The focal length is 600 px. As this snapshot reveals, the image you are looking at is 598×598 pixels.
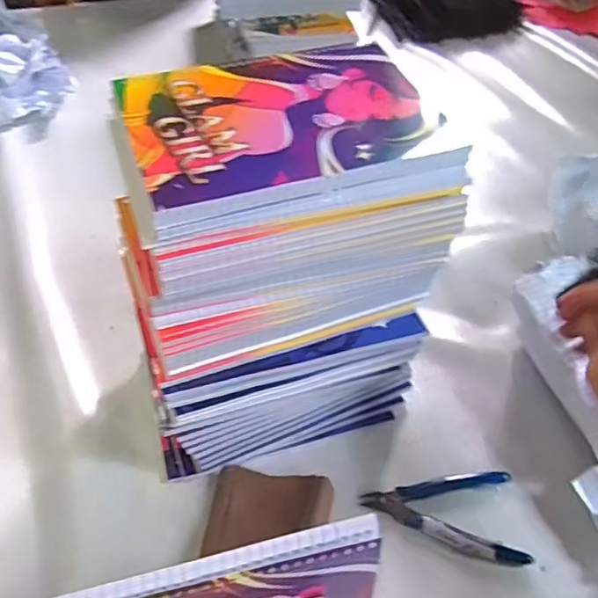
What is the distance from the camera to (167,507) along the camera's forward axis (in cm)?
46.8

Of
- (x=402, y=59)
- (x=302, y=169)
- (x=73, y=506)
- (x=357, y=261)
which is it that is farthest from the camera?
(x=402, y=59)

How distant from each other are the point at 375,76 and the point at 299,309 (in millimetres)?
175

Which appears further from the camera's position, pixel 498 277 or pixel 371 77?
pixel 498 277

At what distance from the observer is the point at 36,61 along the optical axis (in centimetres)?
86.4

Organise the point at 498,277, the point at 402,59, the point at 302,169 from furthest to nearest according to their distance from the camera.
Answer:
the point at 402,59, the point at 498,277, the point at 302,169

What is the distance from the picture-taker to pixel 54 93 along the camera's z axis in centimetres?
88.5

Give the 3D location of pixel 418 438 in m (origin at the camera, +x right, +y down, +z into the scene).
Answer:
(0.101, 0.118, 0.511)

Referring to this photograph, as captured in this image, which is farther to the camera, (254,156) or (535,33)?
(535,33)

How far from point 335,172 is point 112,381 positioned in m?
0.309

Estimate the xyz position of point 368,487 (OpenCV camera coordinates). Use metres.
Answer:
(0.055, 0.149, 0.479)

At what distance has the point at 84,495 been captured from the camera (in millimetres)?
469

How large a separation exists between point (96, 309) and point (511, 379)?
408 millimetres

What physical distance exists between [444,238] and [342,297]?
78 millimetres

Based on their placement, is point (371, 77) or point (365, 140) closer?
point (365, 140)

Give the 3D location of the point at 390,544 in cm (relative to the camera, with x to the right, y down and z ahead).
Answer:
(6.7, 17.8, 43.8)

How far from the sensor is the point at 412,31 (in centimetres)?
107.7

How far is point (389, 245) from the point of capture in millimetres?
397

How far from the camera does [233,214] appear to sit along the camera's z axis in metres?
0.339

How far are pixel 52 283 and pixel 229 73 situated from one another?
323 mm

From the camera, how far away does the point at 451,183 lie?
376 millimetres

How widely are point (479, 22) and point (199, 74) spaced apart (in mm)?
791

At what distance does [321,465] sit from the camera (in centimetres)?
48.9
